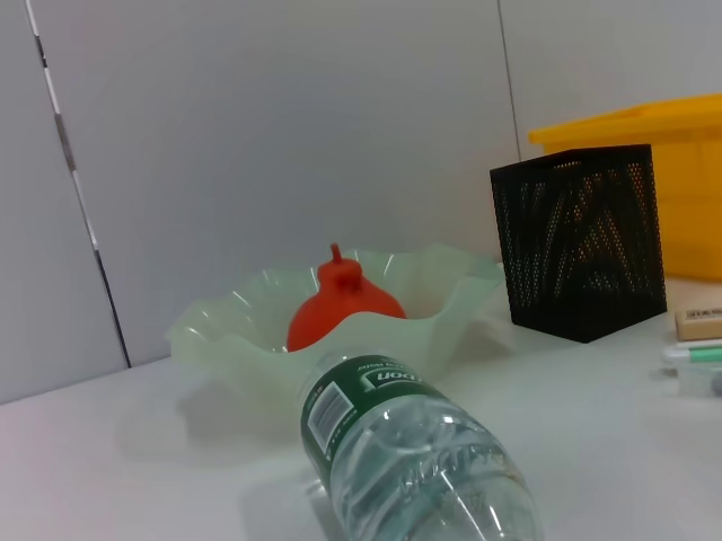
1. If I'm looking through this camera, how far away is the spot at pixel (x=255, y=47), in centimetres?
56.9 centimetres.
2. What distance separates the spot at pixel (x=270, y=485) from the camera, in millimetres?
328 millimetres.
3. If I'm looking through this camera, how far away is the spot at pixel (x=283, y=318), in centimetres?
51.9 centimetres.
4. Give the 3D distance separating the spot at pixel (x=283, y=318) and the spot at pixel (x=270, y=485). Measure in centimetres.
20.3 centimetres.
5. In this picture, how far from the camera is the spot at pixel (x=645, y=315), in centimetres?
43.9 centimetres.
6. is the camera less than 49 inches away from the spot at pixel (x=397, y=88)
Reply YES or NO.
YES.
